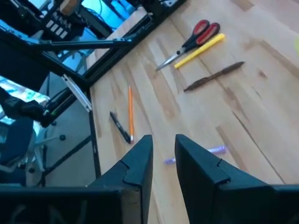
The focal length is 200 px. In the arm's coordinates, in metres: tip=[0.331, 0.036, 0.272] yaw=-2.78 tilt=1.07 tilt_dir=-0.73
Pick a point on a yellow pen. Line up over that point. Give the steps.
Yellow pen: at (201, 50)
Spot straight below the gripper: (278, 198)
Error right in the picture ≈ -0.069 m
Error up in the picture ≈ 0.335 m
Picture right, in the arm's axes = (cos(yaw), sin(yaw)) = (cos(-2.78), sin(-2.78)) = (-0.935, -0.354)
Picture up, in the arm's axes = (-sin(yaw), cos(yaw)) = (0.354, -0.935)
Move = error right × picture right + error up × picture up = -0.069 × (-0.935, -0.354) + 0.335 × (0.354, -0.935) = (0.183, -0.289) m
New position = tip + move = (0.331, 0.036) + (0.183, -0.289) = (0.514, -0.253) m
Distance to move = √(0.183² + (-0.289)²) = 0.342 m
Lined up before the move (within 0.02 m)? 0.342 ≥ 0.02, so no
